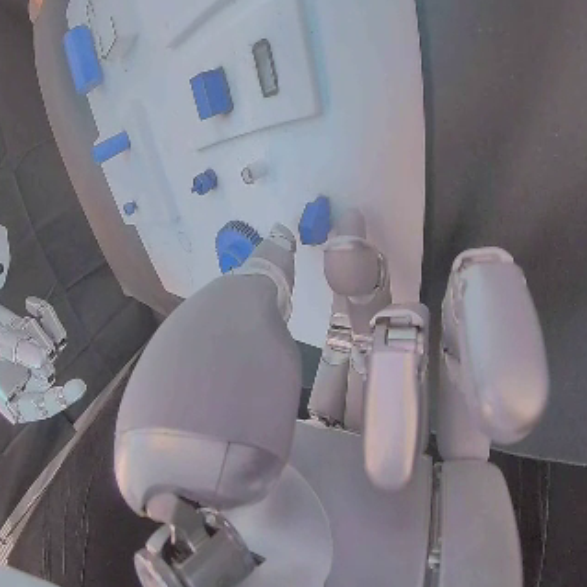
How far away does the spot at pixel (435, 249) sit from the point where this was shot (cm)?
12.8
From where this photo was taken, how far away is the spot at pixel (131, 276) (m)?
0.504
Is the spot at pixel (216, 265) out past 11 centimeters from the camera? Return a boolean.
True
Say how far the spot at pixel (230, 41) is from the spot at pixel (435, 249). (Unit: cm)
15.2
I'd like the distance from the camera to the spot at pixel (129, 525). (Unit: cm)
54.2
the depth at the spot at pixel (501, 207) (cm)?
9.6
